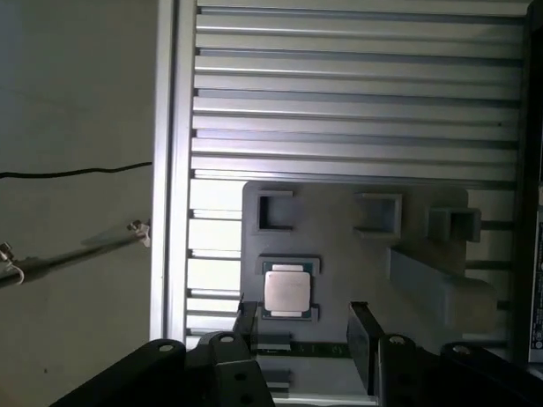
Q: What's the distance from my viewpoint to the point at column 240, row 138?
1. 49.8 cm
2. 23.9 cm
3. 34.5 cm
4. 71.9 cm
A: 3
Q: What's the distance from my viewpoint to the point at column 530, row 54?
1. 6.4 cm
2. 10.8 cm
3. 31.4 cm
4. 18.5 cm
A: 3
Q: What's the distance from my viewpoint to the point at column 277, row 147?
1. 5.6 cm
2. 10.2 cm
3. 18.7 cm
4. 34.2 cm
A: 4
Q: What's the distance from my viewpoint to the point at column 493, row 313?
1. 19.4 cm
2. 34.2 cm
A: 1
Q: What's the distance from my viewpoint to the point at column 356, row 184?
1. 33.5 cm
2. 52.9 cm
A: 1
Q: What's the distance from my viewpoint to the point at column 350, row 260?
1. 33.5 cm
2. 61.7 cm
A: 1
Q: Depth of the point at column 13, row 119 from the viewer?
1. 55.7 cm
2. 25.6 cm
3. 121.1 cm
4. 263.4 cm
A: 3
